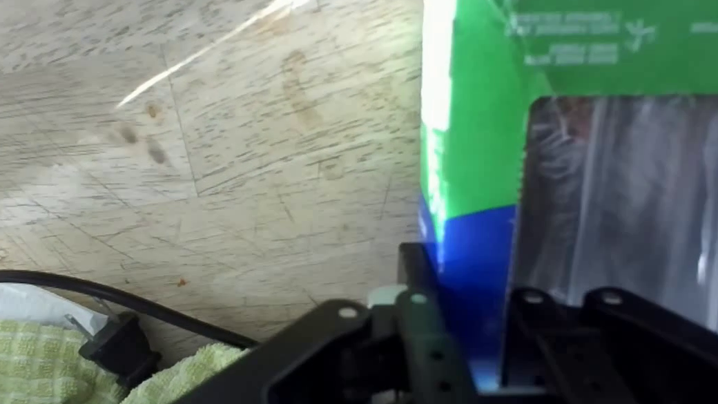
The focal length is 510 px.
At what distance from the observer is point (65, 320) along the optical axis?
229mm

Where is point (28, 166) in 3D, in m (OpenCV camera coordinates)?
(-0.146, -0.016, 0.218)

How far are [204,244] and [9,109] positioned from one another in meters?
0.101

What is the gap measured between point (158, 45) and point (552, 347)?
0.597 feet

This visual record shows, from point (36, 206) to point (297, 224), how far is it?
11.9cm

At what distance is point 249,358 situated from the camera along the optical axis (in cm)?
10.1

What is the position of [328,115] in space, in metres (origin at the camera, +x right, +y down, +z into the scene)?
(-0.013, -0.035, 0.205)

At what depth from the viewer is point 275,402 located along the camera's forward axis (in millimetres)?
93

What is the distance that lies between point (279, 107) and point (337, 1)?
46 millimetres

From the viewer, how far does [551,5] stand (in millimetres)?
108

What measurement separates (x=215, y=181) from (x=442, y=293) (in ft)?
0.392

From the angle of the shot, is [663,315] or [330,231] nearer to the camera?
[663,315]

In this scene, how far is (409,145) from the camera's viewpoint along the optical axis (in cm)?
20.6

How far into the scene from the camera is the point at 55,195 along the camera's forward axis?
8.68 inches

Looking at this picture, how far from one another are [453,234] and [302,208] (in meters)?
0.103

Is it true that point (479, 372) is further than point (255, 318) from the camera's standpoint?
No

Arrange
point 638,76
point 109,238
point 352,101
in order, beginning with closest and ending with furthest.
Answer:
point 638,76
point 352,101
point 109,238

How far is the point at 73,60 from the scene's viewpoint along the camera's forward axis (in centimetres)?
20.7

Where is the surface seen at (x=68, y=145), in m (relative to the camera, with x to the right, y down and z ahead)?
(-0.125, -0.024, 0.215)

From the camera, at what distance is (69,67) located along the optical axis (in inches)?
8.16

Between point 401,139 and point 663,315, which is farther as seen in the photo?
point 401,139

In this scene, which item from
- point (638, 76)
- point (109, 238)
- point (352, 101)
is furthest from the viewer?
point (109, 238)

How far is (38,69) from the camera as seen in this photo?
208 millimetres
